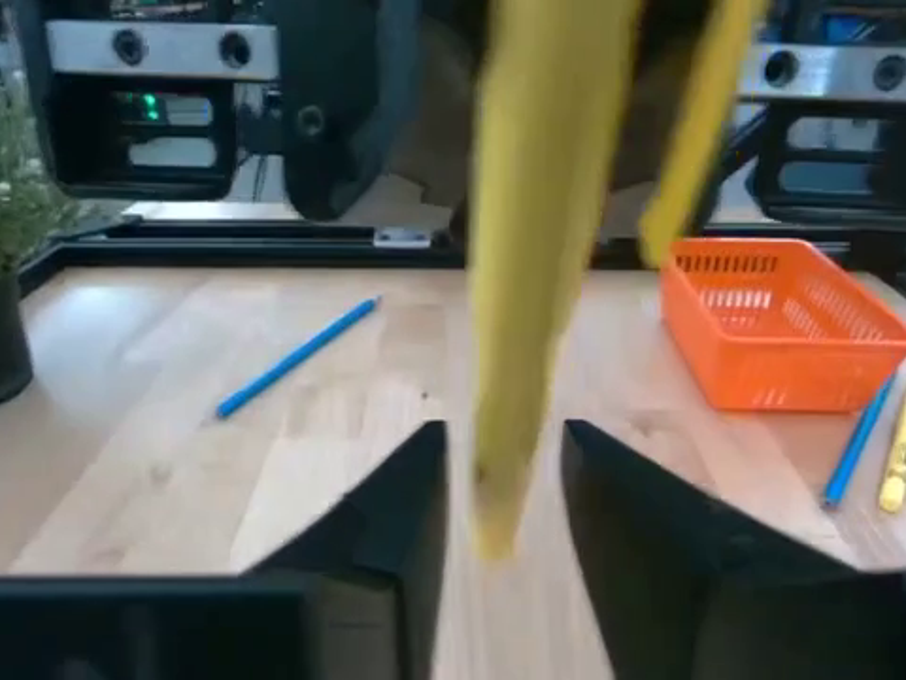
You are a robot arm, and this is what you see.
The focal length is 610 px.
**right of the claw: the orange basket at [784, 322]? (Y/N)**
Y

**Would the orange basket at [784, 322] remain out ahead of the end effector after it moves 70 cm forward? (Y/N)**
N

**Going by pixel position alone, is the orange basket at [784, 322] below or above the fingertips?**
above

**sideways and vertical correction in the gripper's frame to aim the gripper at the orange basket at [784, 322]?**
23.3 cm right; 8.2 cm down

